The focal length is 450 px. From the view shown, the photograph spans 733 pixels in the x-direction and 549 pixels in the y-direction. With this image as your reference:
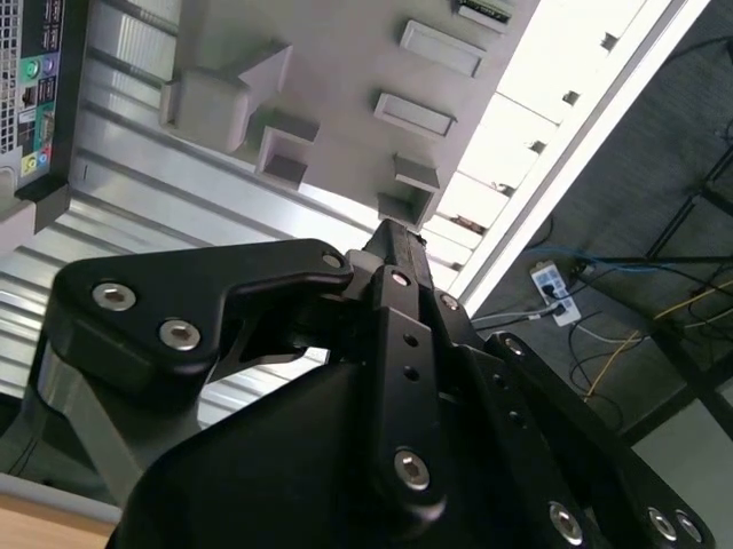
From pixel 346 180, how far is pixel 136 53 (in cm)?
17.3

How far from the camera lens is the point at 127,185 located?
0.371 m

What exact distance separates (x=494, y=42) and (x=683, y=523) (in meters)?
0.293

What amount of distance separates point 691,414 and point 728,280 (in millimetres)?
512

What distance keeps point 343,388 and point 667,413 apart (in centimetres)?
190.0

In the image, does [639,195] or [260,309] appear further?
[639,195]

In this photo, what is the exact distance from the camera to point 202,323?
76mm

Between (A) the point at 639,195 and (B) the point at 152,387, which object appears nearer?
(B) the point at 152,387

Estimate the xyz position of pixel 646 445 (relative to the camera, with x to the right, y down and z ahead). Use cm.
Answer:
(102.4, 63.2, 163.1)

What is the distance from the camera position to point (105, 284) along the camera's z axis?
2.89 inches

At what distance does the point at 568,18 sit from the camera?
29.6 centimetres

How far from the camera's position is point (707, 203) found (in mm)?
1185

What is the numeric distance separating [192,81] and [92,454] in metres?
0.164

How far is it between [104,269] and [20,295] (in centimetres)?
46.0

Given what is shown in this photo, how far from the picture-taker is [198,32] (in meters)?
0.304

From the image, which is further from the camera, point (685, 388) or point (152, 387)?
point (685, 388)

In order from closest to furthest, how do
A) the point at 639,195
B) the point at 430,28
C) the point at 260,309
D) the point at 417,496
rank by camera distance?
1. the point at 417,496
2. the point at 260,309
3. the point at 430,28
4. the point at 639,195

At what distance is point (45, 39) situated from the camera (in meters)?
0.284

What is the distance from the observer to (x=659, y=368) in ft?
4.973

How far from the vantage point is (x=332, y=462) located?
2.65 inches

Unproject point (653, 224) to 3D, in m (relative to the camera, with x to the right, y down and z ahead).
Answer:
(0.804, -0.132, 1.252)

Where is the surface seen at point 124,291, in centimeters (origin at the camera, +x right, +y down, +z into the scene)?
(-4.0, 0.3, 7.4)

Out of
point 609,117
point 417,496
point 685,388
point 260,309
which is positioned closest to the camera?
point 417,496
